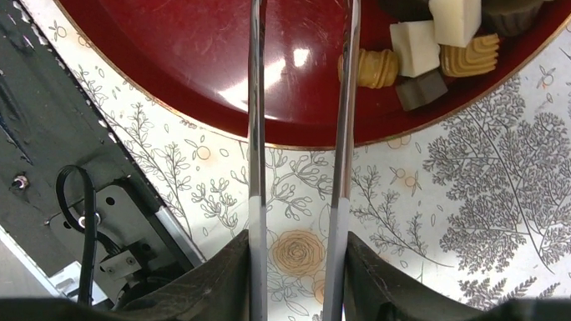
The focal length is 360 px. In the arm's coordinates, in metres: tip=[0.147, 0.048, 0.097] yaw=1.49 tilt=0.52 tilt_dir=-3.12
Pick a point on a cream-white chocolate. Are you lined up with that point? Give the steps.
Cream-white chocolate: at (415, 47)
Going straight down, the gripper lands at: (308, 171)
Error right in the picture ≈ 0.055 m
Error up in the picture ≈ 0.075 m
Picture right, in the arm's axes = (cos(yaw), sin(yaw)) = (cos(1.49), sin(1.49)) = (0.081, 0.997)
Picture up, in the arm's axes = (-sin(yaw), cos(yaw)) = (-0.997, 0.081)
Move = error right × picture right + error up × picture up = 0.055 × (0.081, 0.997) + 0.075 × (-0.997, 0.081) = (-0.070, 0.061) m
Goal = tip + move = (0.147, 0.048) + (-0.070, 0.061) = (0.077, 0.109) m
Length of the move = √((-0.070)² + 0.061²) = 0.093 m
Lined up (within 0.02 m)? 0.093 ≥ 0.02, so no
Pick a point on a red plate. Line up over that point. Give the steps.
Red plate: at (169, 33)
Going straight down, the gripper lands at: (308, 171)
Error right in the picture ≈ -0.080 m
Error up in the picture ≈ 0.084 m
Picture right, in the arm's axes = (cos(yaw), sin(yaw)) = (cos(1.49), sin(1.49)) = (0.081, 0.997)
Picture up, in the arm's axes = (-sin(yaw), cos(yaw)) = (-0.997, 0.081)
Move = error right × picture right + error up × picture up = -0.080 × (0.081, 0.997) + 0.084 × (-0.997, 0.081) = (-0.090, -0.073) m
Goal = tip + move = (0.147, 0.048) + (-0.090, -0.073) = (0.057, -0.025) m
Length of the move = √((-0.090)² + (-0.073)²) = 0.116 m
Lined up before the move (within 0.02 m)? 0.116 ≥ 0.02, so no
